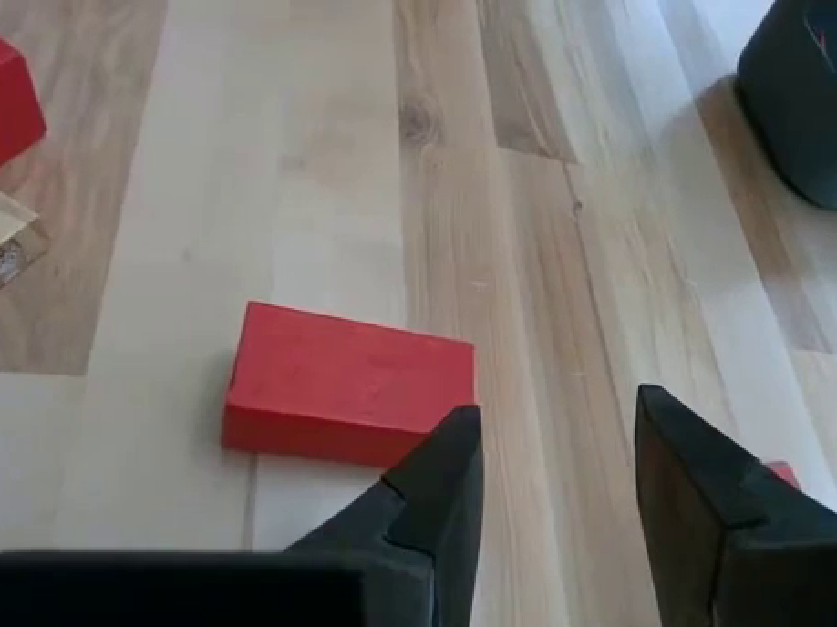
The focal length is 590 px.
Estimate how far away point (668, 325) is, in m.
0.241
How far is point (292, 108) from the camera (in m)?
0.218
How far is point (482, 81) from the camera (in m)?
0.269
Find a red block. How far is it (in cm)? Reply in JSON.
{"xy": [345, 385], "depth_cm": 14.5}
